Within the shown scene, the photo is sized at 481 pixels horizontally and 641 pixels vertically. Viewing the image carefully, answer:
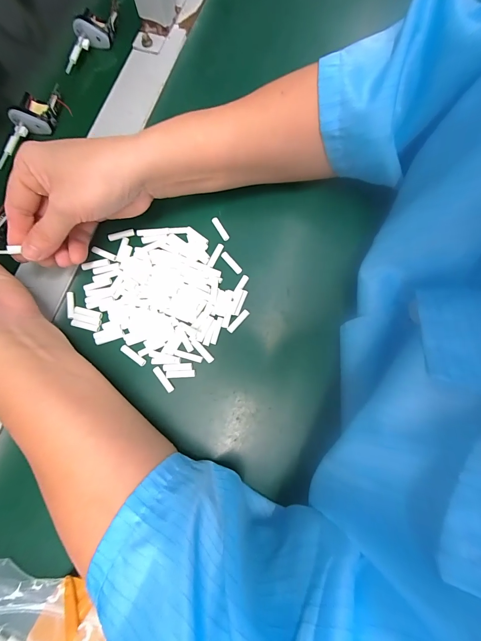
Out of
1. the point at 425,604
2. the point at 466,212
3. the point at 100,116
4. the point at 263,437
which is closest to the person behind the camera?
the point at 425,604

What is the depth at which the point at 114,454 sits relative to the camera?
159 mm

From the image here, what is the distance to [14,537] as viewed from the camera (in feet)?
0.66

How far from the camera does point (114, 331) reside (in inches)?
9.09

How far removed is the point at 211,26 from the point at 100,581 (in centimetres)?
48.2

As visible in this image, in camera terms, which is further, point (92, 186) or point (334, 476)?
point (92, 186)

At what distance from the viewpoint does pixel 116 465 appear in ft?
0.51

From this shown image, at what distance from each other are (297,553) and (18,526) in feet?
0.67

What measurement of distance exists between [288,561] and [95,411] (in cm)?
13.2

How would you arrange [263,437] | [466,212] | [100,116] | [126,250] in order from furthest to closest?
[100,116] → [126,250] → [263,437] → [466,212]

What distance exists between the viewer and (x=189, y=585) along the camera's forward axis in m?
0.13

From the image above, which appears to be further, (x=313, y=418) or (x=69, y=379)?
(x=313, y=418)

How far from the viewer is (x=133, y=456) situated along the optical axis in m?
0.16

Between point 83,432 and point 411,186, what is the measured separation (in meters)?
0.26

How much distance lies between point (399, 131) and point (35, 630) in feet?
1.39

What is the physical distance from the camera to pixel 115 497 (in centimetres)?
14.8

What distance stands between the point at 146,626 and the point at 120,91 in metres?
0.40

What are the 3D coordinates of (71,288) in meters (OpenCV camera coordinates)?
(-0.145, -0.027, 0.239)

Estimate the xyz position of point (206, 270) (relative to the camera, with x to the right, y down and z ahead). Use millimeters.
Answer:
(-29, -43, 238)

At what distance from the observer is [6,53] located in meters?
0.84

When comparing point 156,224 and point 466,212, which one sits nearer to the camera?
point 466,212

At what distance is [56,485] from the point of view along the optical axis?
15.3 centimetres

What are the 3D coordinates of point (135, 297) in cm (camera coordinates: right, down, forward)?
(-8.7, -1.9, 23.2)
